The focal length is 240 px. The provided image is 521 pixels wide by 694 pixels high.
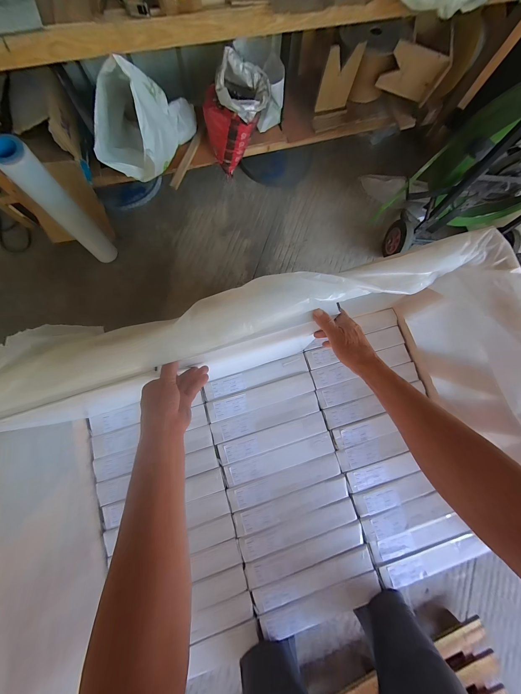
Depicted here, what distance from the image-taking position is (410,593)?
107.3cm

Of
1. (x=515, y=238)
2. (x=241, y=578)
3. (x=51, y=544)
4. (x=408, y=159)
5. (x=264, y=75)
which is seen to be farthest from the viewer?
(x=408, y=159)

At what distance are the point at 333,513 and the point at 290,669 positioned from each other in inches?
13.93

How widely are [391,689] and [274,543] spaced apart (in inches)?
12.04

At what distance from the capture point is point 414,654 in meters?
0.48

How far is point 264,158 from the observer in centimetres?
139.0

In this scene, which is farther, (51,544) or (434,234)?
(434,234)

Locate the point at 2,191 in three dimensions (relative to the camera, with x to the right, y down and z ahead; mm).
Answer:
(-1121, -676, 1026)

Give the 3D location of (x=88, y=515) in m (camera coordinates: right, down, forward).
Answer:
(-0.426, 0.417, 0.584)

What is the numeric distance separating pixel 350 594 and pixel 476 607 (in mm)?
1018

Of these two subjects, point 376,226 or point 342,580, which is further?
point 376,226

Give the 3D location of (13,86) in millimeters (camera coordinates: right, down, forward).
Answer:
(-858, -905, 820)

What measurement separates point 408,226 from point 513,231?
579 millimetres

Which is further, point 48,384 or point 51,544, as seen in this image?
point 51,544

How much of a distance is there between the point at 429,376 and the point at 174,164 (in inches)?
53.98

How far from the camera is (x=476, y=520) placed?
0.878ft

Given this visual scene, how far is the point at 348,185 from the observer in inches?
56.01

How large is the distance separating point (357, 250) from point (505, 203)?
2.075 feet

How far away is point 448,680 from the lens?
44.5cm

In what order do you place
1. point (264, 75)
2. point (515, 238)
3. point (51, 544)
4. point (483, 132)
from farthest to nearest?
point (515, 238)
point (264, 75)
point (483, 132)
point (51, 544)

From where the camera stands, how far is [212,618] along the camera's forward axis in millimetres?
586

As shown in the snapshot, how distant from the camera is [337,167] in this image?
1432 mm

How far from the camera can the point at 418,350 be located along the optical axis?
2.325 feet
